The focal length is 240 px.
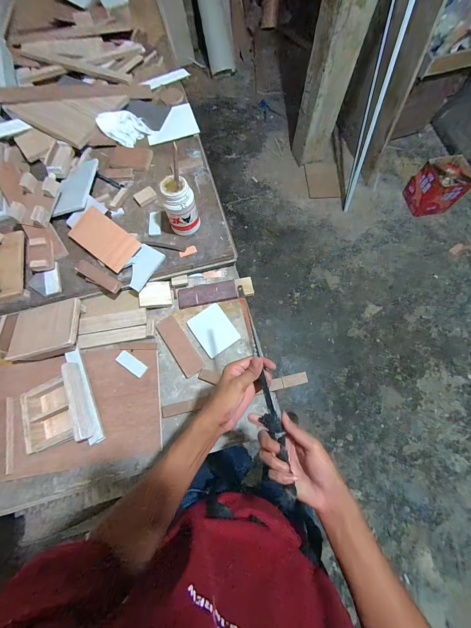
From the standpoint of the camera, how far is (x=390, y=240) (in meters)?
1.605

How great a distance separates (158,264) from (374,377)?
1.306m

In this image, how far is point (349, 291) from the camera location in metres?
1.499

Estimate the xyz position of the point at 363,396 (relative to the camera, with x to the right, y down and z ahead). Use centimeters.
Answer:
(69.7, 45.3, 131.6)

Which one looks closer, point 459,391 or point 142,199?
point 142,199

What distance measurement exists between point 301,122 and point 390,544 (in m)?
2.408

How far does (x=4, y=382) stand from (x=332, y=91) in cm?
203.2

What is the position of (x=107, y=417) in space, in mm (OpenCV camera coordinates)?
(-293, 237, 550)

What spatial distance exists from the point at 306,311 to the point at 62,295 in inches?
48.28

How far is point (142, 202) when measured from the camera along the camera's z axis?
0.682m

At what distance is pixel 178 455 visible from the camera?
0.333 m

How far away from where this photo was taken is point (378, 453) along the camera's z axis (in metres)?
1.219

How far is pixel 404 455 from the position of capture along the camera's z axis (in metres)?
1.210

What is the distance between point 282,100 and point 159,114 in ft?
5.690

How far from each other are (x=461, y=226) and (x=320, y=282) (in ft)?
3.650

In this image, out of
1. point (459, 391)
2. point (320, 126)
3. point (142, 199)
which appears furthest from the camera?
point (320, 126)

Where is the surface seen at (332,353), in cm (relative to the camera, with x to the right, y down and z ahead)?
(56.5, 22.7, 139.5)

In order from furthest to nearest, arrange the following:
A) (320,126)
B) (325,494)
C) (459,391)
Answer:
(320,126) → (459,391) → (325,494)

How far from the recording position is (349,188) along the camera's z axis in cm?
155.8

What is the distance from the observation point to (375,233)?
1.638 meters

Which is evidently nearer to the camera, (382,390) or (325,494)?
(325,494)

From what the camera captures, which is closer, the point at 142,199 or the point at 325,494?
the point at 325,494

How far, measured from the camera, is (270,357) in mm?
1405
